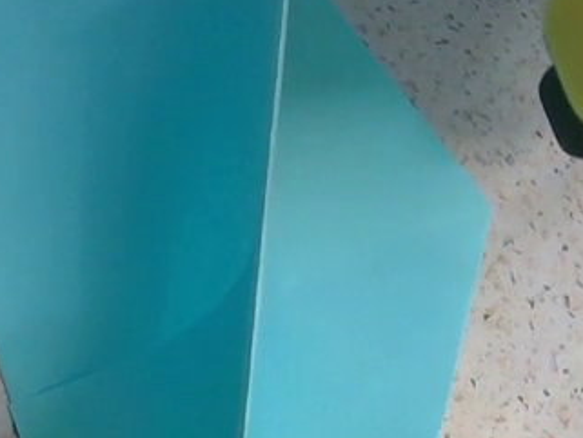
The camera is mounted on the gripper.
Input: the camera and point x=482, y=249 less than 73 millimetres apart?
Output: no
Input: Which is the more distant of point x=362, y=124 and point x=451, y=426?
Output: Point x=362, y=124 is deeper.
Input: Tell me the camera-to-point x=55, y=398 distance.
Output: Looks like 113 millimetres.
